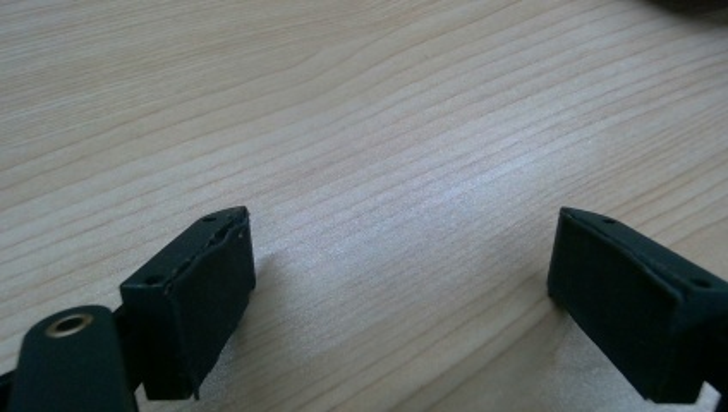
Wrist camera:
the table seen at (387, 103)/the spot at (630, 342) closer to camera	The spot at (630, 342).
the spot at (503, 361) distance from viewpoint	3.7 inches.
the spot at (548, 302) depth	4.0 inches.
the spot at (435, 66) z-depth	5.7 inches.
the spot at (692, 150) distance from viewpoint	4.9 inches.
